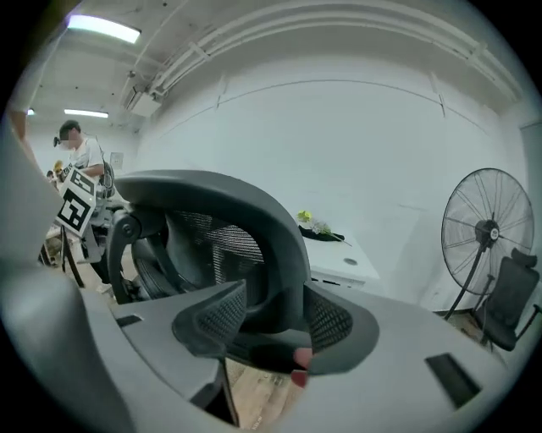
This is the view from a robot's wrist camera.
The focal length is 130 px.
<question>Depth estimate for the surface at (x=235, y=117), please. A rough figure will do.</question>
<answer>About 1244 mm.</answer>
<question>How far is it from the surface at (x=235, y=117) over to the surface at (x=203, y=152)? A rough figure will do.</question>
<answer>About 621 mm.</answer>
<question>Could you estimate how far the surface at (x=235, y=112) is from the camera? A rough figure will do.</question>
<answer>About 1243 mm.</answer>
<question>Checking: how far is the surface at (x=285, y=145) from my camera right now? A rough figure will do.</question>
<answer>About 1075 mm.</answer>
<question>Order the surface at (x=203, y=152) and the surface at (x=349, y=258) by distance to the camera: which is closest?</question>
<answer>The surface at (x=349, y=258).</answer>
<question>how far away is the surface at (x=376, y=254) from the camera in this shot
A rough figure will do.</question>
<answer>About 902 mm.</answer>
<question>Guess how far the surface at (x=284, y=112) is from the lens. A rough figure will do.</question>
<answer>About 1035 mm.</answer>
